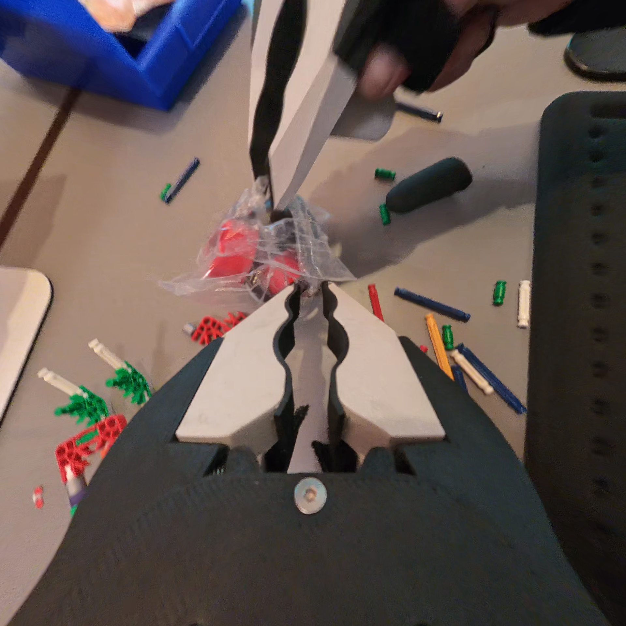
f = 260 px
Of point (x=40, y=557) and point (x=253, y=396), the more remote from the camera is point (x=40, y=557).
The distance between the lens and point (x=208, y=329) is two hundred sixteen millimetres.
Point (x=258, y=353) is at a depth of eighty-seven millimetres.
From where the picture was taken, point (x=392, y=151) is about two hundred thirty-six millimetres away.
